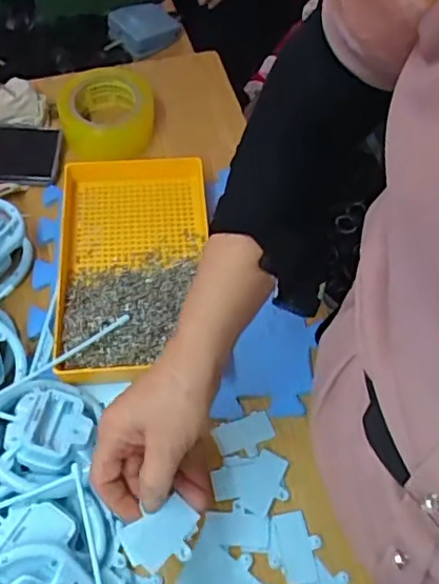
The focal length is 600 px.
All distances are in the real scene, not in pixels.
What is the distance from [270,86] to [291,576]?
0.379 m

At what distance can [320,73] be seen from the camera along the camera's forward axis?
41.8 centimetres

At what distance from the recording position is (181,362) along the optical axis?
398mm

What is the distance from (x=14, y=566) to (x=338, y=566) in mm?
251

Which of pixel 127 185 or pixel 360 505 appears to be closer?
pixel 360 505

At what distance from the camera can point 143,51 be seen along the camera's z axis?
0.864 metres

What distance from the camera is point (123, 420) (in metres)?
0.401

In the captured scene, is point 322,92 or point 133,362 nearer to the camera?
point 322,92

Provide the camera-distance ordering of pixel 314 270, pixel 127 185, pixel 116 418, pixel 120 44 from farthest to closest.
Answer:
pixel 120 44
pixel 127 185
pixel 314 270
pixel 116 418

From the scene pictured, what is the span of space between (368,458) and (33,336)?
13.45 inches

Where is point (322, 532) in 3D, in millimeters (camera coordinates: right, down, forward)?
(84, 197, 504)

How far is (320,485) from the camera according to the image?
1.703 ft

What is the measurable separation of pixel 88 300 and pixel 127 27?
1.674 ft

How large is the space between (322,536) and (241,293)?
229mm

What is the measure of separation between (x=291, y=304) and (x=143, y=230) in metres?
0.230

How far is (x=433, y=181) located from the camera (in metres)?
0.251

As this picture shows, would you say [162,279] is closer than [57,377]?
No

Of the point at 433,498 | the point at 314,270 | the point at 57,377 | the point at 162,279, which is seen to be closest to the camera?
the point at 433,498

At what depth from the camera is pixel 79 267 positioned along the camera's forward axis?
24.03 inches

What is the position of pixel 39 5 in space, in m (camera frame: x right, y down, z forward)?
(-0.274, -0.435, 0.885)

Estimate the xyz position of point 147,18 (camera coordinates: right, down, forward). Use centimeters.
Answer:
(-11.2, -42.6, 91.4)

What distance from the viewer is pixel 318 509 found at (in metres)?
0.511

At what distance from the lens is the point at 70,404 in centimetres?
51.2
